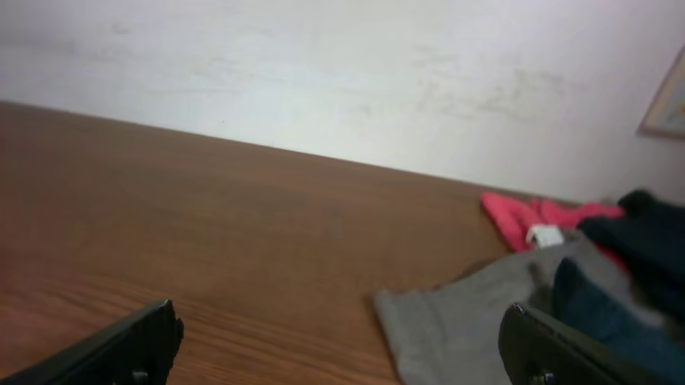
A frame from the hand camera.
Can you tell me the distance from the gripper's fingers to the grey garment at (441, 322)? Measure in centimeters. 25.6
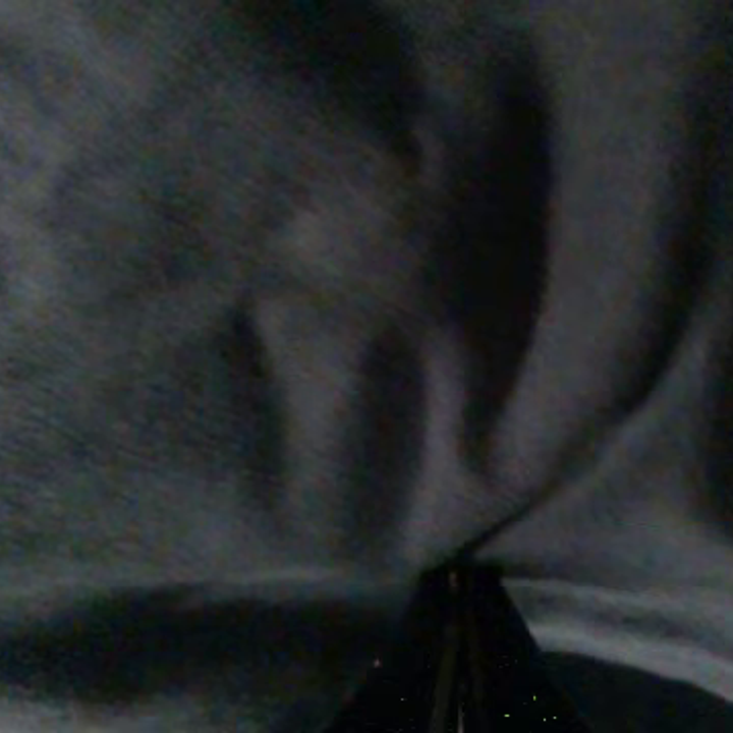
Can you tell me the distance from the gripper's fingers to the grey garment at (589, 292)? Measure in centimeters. 4.9
